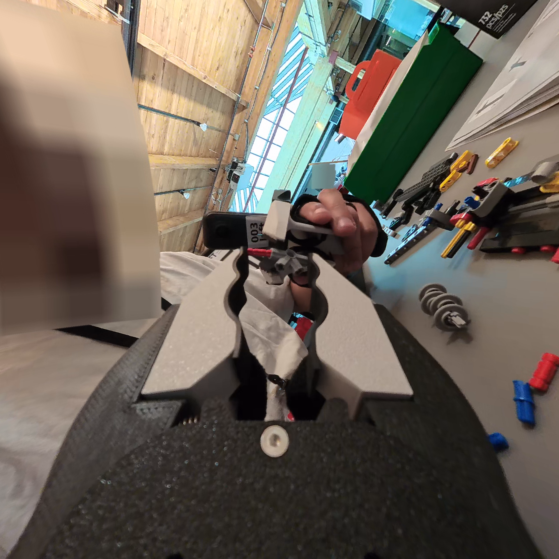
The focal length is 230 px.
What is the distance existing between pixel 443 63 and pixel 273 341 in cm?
55.6

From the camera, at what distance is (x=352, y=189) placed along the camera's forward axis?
1.667 feet

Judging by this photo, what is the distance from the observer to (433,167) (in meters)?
0.328

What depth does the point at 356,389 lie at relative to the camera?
0.207 ft

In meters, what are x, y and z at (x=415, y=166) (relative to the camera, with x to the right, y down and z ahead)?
(0.261, -0.216, 0.448)

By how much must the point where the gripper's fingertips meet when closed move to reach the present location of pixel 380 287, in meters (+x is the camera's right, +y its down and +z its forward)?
(0.131, 0.025, 0.151)

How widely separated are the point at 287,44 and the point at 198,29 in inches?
75.54

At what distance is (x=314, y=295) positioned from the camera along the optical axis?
0.104 meters

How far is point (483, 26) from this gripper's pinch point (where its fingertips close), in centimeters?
54.9

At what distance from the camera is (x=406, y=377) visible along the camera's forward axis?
6.6 cm

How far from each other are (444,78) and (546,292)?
49.3 centimetres

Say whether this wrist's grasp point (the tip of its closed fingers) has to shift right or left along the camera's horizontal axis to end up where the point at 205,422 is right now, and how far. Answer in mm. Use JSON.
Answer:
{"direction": "left", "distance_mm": 16}

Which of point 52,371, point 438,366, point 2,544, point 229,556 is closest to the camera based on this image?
point 229,556

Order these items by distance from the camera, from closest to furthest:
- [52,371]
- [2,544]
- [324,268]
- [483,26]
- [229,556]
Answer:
[229,556], [324,268], [2,544], [52,371], [483,26]

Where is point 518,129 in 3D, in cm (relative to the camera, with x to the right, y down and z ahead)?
(20.7, -13.0, 20.4)

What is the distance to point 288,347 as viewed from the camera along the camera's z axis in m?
0.383

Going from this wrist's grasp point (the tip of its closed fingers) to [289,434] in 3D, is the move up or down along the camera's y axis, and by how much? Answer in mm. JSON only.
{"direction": "down", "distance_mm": 49}

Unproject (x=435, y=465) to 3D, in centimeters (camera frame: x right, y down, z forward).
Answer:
(3.3, 3.9, 4.9)

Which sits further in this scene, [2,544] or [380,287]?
[380,287]

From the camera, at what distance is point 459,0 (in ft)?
1.177

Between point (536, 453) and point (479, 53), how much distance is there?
0.675 m

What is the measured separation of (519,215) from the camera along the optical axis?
5.79 inches

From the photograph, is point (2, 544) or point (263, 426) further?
point (2, 544)

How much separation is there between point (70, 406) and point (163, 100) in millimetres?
4271

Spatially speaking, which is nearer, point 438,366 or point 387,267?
point 438,366

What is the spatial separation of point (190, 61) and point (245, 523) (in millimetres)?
4744

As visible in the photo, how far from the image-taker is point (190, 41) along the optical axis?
316.9cm
